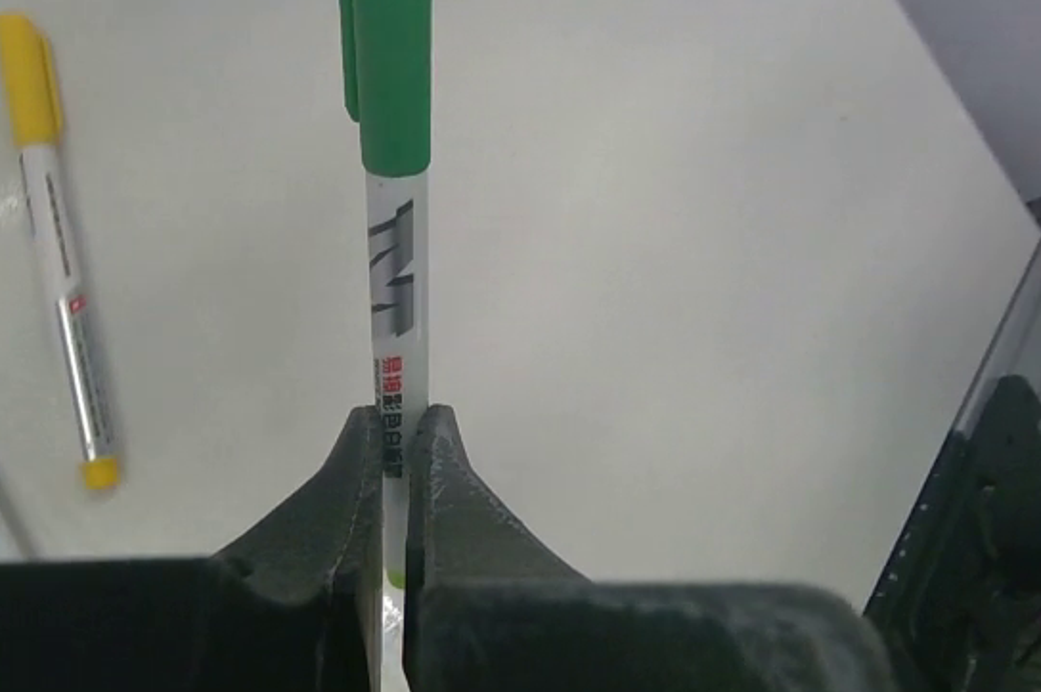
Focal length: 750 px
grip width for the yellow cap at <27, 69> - 0.5 inches
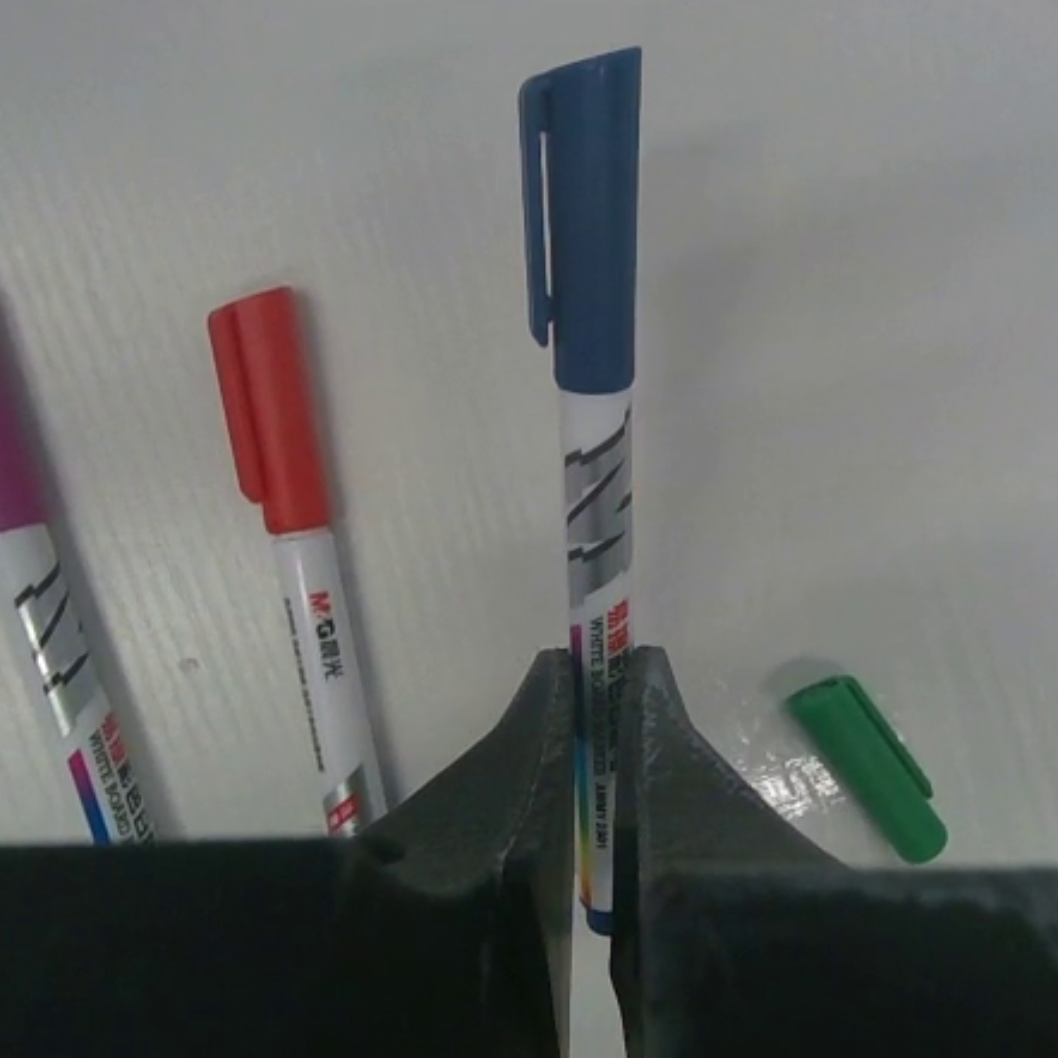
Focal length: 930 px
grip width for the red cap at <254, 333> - 0.5 inches
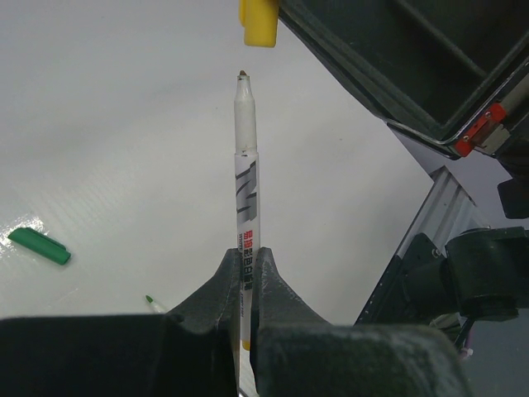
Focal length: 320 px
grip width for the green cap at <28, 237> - 0.6 inches
